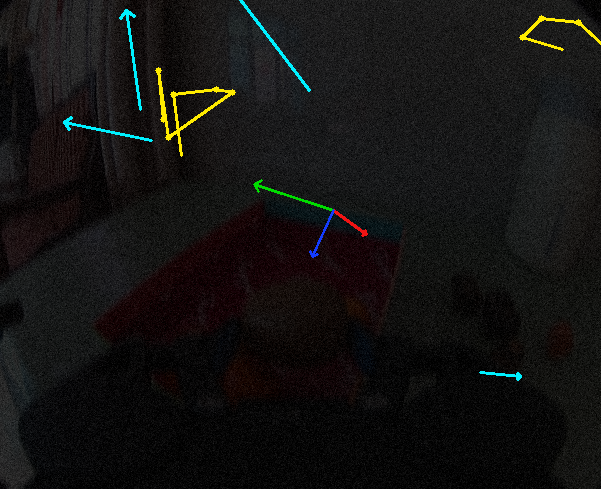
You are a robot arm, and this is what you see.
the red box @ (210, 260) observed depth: 260 mm
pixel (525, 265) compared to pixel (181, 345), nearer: pixel (181, 345)
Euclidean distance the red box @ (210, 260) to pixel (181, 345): 183 mm
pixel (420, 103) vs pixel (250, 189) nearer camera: pixel (420, 103)
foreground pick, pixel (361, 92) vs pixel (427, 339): pixel (427, 339)
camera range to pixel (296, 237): 327 mm
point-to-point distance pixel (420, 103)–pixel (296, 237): 303 mm
